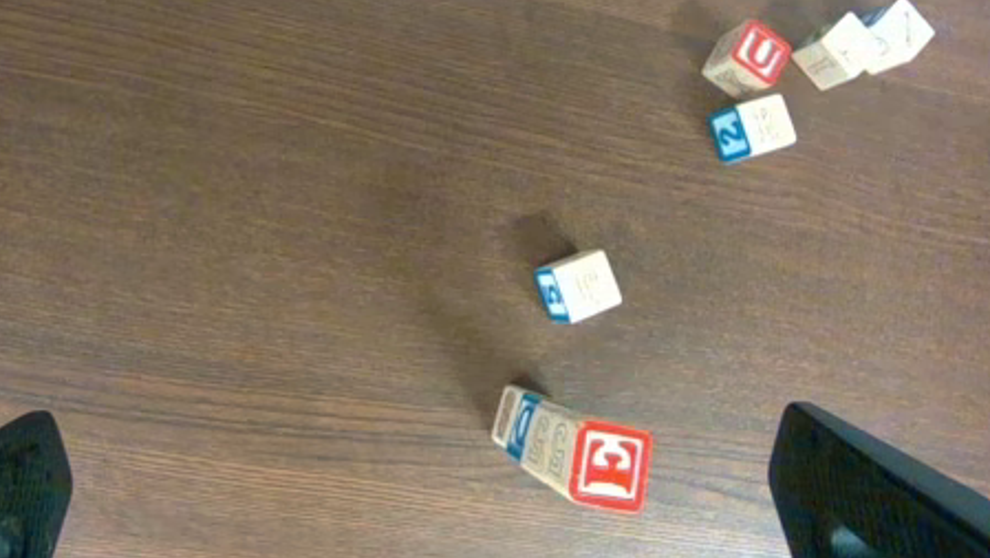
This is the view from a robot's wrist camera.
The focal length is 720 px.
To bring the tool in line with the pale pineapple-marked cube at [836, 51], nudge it right.
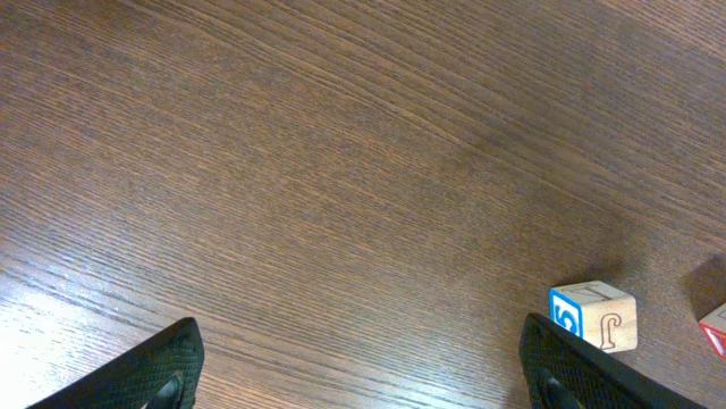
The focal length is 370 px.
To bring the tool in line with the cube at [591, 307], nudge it right.
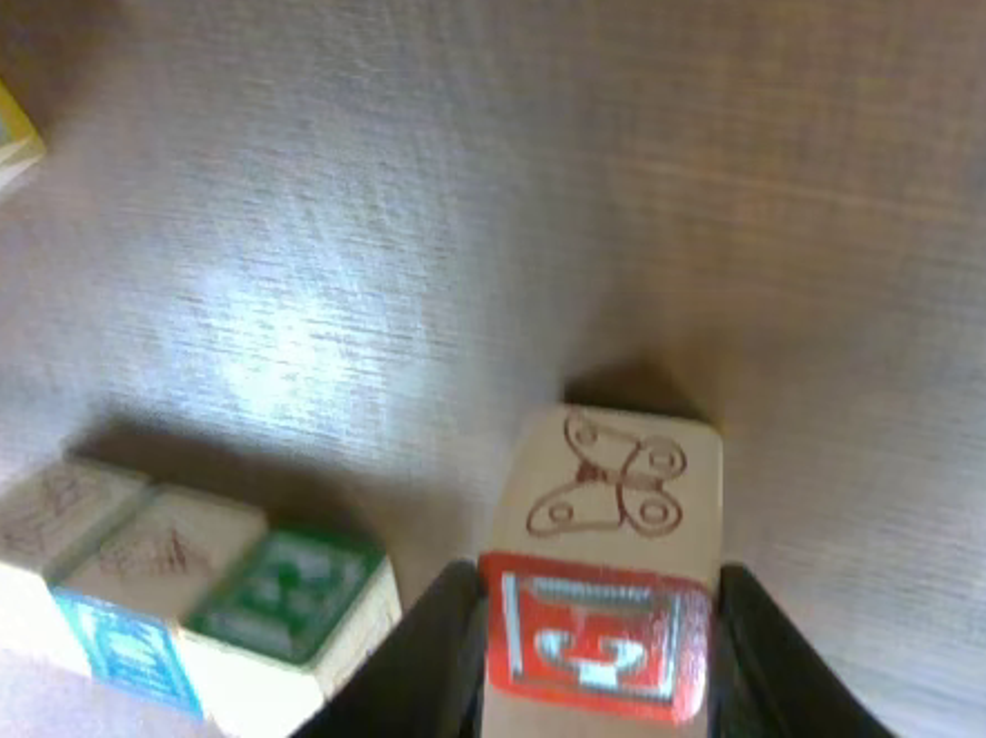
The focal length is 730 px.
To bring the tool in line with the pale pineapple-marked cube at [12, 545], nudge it left.
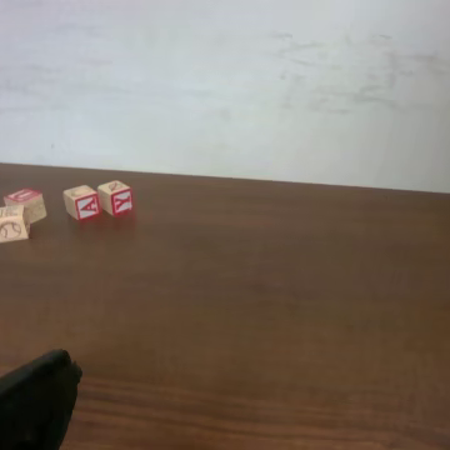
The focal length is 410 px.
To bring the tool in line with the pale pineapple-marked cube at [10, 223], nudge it left.
